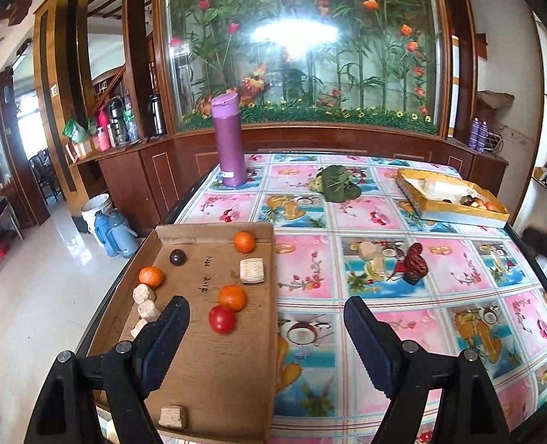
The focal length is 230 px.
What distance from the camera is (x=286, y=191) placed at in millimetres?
520

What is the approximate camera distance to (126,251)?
142.2 centimetres

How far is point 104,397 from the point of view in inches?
5.87

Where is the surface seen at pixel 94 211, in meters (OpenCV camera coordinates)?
(-1.350, -0.101, 1.378)

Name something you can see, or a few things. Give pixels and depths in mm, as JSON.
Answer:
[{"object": "flat cardboard tray", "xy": [227, 377], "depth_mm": 191}, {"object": "purple flask", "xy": [228, 142], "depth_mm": 496}, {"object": "yellow box", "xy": [453, 208], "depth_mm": 364}, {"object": "tomato", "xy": [222, 320], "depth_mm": 226}, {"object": "dark round fruit", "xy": [178, 257], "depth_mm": 323}, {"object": "dining table", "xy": [381, 223], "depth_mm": 401}]

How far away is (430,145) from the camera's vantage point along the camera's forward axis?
1.199 meters

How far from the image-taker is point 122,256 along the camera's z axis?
146.9 cm

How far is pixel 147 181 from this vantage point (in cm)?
136.4

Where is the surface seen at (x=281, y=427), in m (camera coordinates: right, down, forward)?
(0.009, 0.186, 0.149)

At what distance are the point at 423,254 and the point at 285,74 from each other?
4.147 feet

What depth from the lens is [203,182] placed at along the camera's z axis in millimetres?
560

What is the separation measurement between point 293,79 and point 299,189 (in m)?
1.020

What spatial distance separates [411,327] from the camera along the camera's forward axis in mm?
225

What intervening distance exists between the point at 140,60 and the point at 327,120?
133.2cm

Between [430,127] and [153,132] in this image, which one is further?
[153,132]

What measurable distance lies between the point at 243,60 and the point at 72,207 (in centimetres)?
198.4

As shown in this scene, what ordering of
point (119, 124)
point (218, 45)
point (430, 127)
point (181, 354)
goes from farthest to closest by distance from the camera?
1. point (119, 124)
2. point (430, 127)
3. point (218, 45)
4. point (181, 354)

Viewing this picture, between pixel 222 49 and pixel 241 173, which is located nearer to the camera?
pixel 241 173
